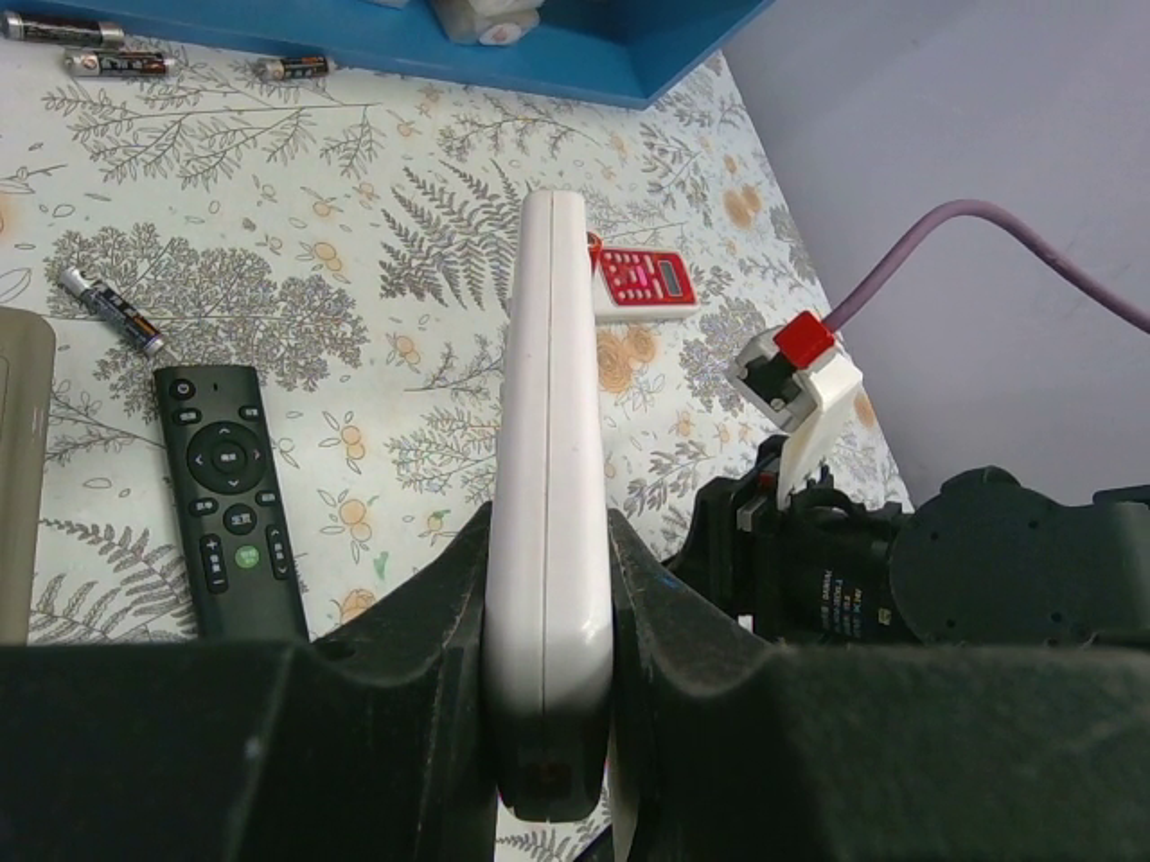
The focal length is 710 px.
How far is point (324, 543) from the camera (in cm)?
30.6
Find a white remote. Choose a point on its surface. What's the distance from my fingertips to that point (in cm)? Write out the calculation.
Where the fingertips would meet: pixel (554, 522), depth ≈ 14.9 cm
White remote: pixel (548, 451), depth ≈ 10.6 cm
Ahead = object depth − fingertip depth = 10.6 − 14.9 = -4.3 cm
Right of the fingertips ≈ 0.0 cm
Down from the fingertips ≈ -1.6 cm
Straight-line distance = √(ahead² + right² + down²) = √((-4.3)² + 0.0² + (-1.6)²) = 4.6 cm
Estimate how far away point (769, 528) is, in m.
0.301
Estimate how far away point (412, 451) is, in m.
0.349
